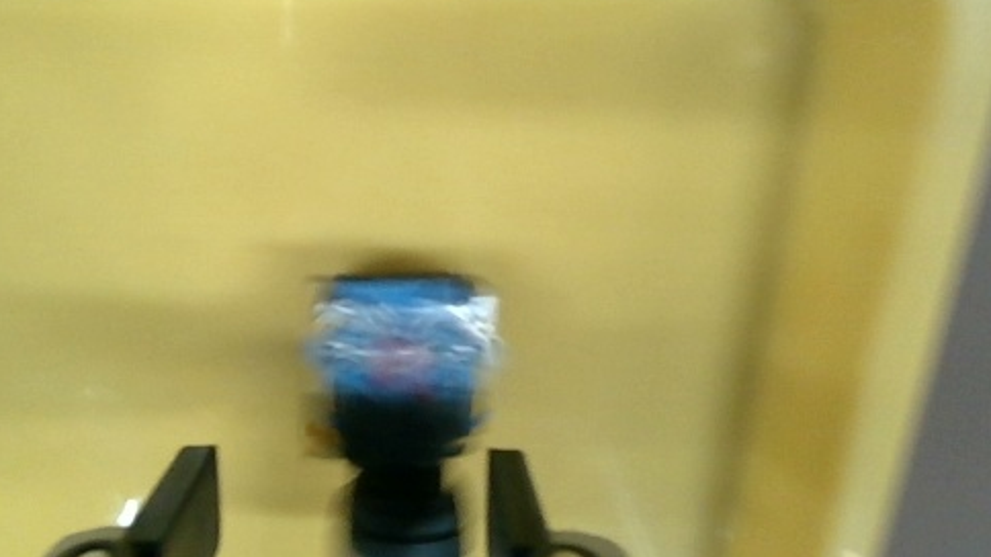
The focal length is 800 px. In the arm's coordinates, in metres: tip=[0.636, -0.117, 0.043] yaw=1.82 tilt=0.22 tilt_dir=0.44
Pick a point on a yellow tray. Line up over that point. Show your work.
Yellow tray: pixel (82, 105)
Spot straight below the gripper: (356, 441)
Error right in the image ≈ -0.060 m
Error up in the image ≈ 0.073 m
Image right, in the arm's axes = (cos(yaw), sin(yaw)) = (cos(1.82), sin(1.82)) = (-0.247, 0.969)
Image up, in the arm's axes = (-sin(yaw), cos(yaw)) = (-0.969, -0.247)
Move = error right * image right + error up * image up = -0.060 * (-0.247, 0.969) + 0.073 * (-0.969, -0.247) = (-0.056, -0.076) m
New position = tip + move = (0.636, -0.117) + (-0.056, -0.076) = (0.580, -0.193) m
Distance to move = sqrt((-0.056)^2 + (-0.076)^2) = 0.094 m
Lined up to begin with (within 0.02 m)? 0.094 >= 0.02, so no
